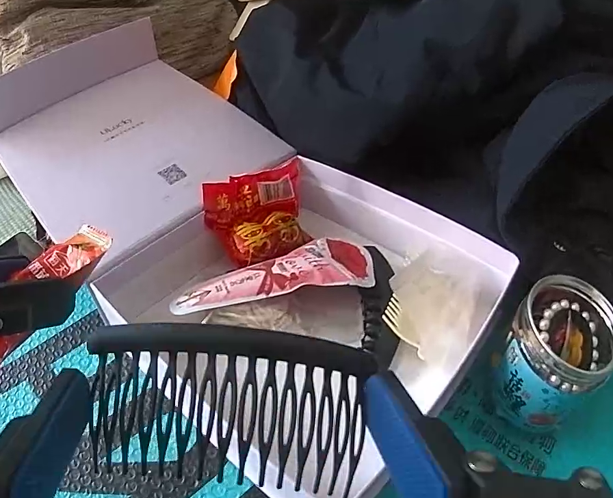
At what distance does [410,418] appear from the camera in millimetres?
92

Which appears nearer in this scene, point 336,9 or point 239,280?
point 239,280

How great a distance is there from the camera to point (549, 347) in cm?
21.6

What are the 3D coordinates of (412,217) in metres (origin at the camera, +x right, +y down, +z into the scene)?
(0.086, -0.025, 0.329)

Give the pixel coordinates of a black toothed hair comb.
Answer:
[229, 402]

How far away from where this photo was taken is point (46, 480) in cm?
6.8

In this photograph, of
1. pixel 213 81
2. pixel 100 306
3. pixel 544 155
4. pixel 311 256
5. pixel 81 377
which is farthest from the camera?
pixel 213 81

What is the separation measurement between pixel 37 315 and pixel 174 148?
25.4 centimetres

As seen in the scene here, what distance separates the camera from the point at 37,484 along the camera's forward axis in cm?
6.4

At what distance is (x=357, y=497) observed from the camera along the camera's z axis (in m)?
0.159

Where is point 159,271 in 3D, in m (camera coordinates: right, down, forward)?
(-0.113, 0.018, 0.307)

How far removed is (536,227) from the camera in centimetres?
28.6

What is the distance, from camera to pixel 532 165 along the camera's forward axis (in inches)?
9.57

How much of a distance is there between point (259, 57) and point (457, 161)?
19.8 centimetres

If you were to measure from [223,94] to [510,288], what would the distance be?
0.328 meters

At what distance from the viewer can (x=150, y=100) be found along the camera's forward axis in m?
0.383

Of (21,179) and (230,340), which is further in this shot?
(21,179)

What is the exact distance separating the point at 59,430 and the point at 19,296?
0.056m
